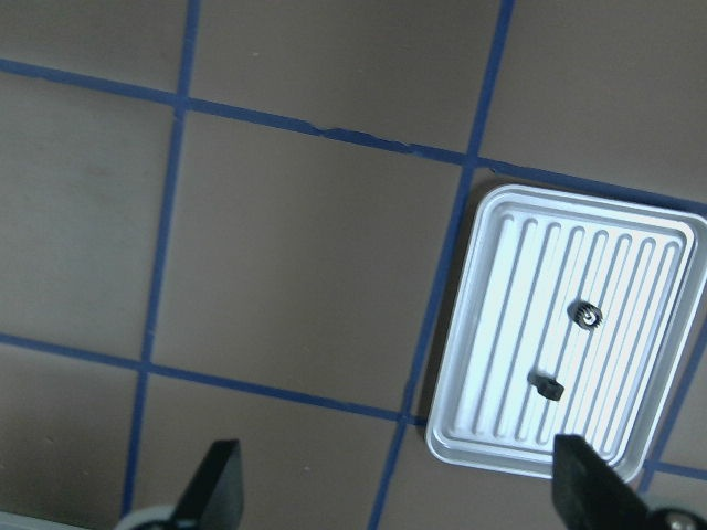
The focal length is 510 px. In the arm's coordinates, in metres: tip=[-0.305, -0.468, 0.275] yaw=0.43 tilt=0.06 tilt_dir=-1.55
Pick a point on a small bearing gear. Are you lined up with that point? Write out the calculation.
Small bearing gear: pixel (588, 315)
Spot straight below the gripper: (378, 275)
Offset right in the image ≈ 0.177 m
Offset up in the image ≈ -0.035 m
Image right, in the arm's axes = (cos(yaw), sin(yaw)) = (cos(0.43), sin(0.43)) = (0.909, 0.417)
Image up, in the arm's axes = (-sin(yaw), cos(yaw)) = (-0.417, 0.909)
Move = offset right × image right + offset up × image up = 0.177 × (0.909, 0.417) + (-0.035) × (-0.417, 0.909) = (0.175, 0.042) m
New position = tip + move = (-0.305, -0.468) + (0.175, 0.042) = (-0.130, -0.426) m
Distance to move = √(0.175² + 0.042²) = 0.180 m
Lined up (within 0.02 m)? 0.180 ≥ 0.02, so no
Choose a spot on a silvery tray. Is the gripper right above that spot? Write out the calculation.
Silvery tray: pixel (486, 366)
Spot straight below the gripper: (378, 275)
Offset right in the image ≈ 0.096 m
Offset up in the image ≈ -0.084 m
Image right, in the arm's axes = (cos(yaw), sin(yaw)) = (cos(0.43), sin(0.43)) = (0.909, 0.417)
Image up, in the arm's axes = (-sin(yaw), cos(yaw)) = (-0.417, 0.909)
Move = offset right × image right + offset up × image up = 0.096 × (0.909, 0.417) + (-0.084) × (-0.417, 0.909) = (0.122, -0.036) m
New position = tip + move = (-0.305, -0.468) + (0.122, -0.036) = (-0.183, -0.504) m
Distance to move = √(0.122² + (-0.036)²) = 0.127 m
Lined up (within 0.02 m)? 0.127 ≥ 0.02, so no
